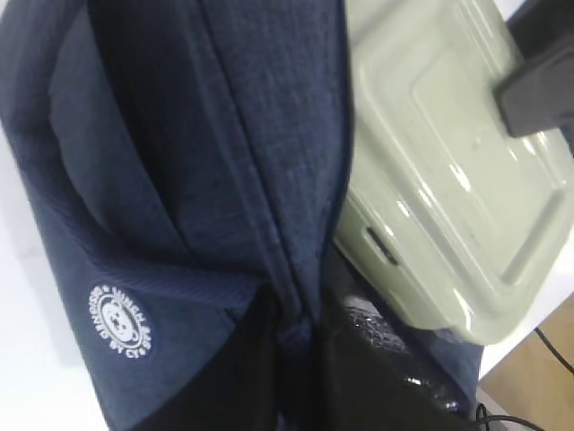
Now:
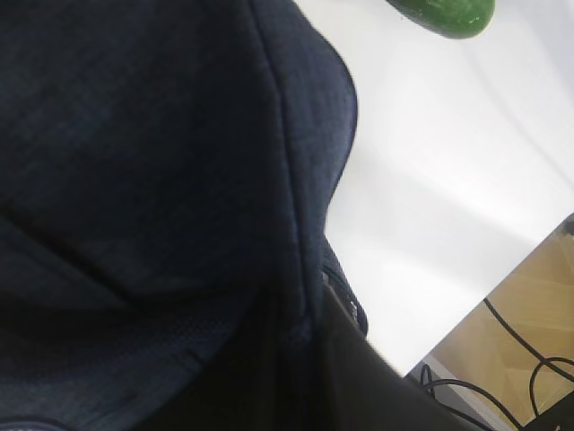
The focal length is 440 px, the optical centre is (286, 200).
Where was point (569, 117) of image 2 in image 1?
out of view
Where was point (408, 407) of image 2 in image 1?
on the gripper
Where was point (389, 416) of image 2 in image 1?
on the gripper
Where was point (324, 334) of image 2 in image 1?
on the gripper
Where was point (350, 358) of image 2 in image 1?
on the gripper
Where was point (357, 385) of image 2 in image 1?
on the gripper
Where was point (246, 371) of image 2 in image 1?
on the gripper
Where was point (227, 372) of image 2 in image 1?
on the gripper
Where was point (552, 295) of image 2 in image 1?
out of view
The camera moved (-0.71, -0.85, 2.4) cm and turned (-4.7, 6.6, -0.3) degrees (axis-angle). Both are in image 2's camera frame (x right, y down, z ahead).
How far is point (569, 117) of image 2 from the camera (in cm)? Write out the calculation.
In image 1: out of view, so can't triangulate
Depth by eye ≈ 40.5 cm
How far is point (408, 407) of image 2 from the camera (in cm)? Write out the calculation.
In image 1: it moves with the camera, so can't triangulate
Depth by eye ≈ 6.7 cm
